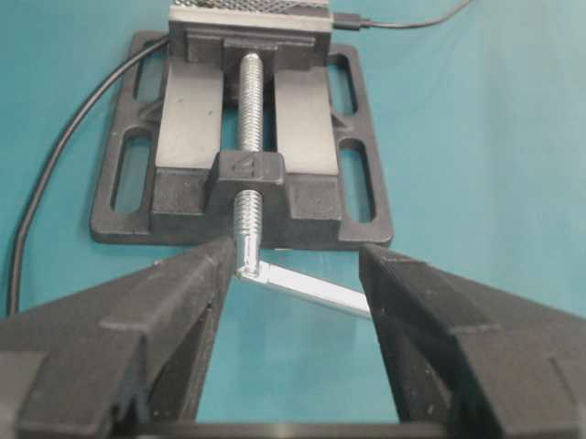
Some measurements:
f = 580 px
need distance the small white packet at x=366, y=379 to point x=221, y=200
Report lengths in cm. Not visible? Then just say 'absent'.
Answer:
absent
Where in the image can you see the vise? Not visible? Then just say 'absent'.
Answer:
x=248, y=168
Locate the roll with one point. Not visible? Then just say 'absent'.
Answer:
absent
How long would a straight line from point x=371, y=116 to point x=19, y=80 be, in cm?
Answer:
~23.9 centimeters
